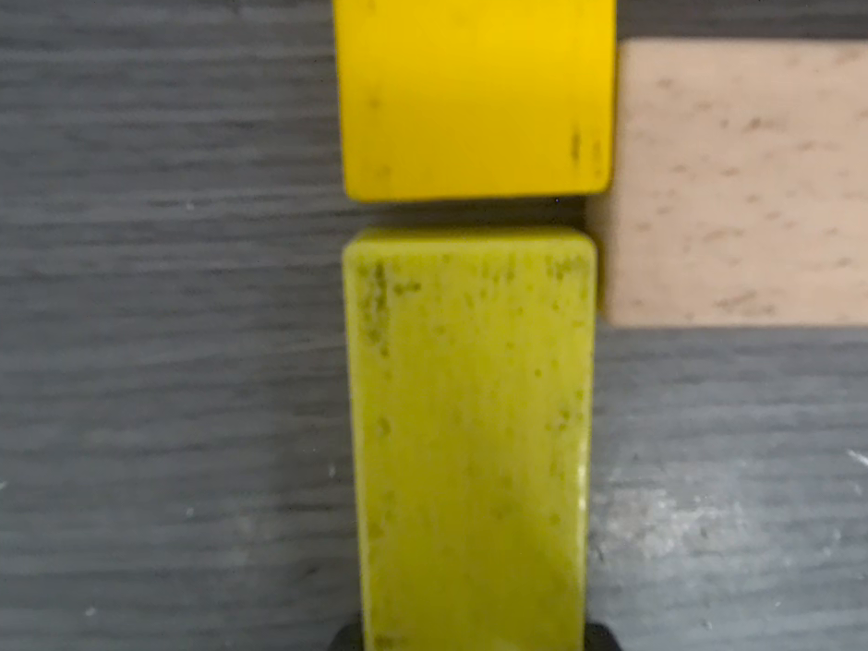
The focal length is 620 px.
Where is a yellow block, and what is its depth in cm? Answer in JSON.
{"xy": [467, 306], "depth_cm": 6.5}
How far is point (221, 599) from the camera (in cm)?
8.8
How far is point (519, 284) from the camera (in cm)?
6.5
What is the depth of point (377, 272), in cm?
6.4
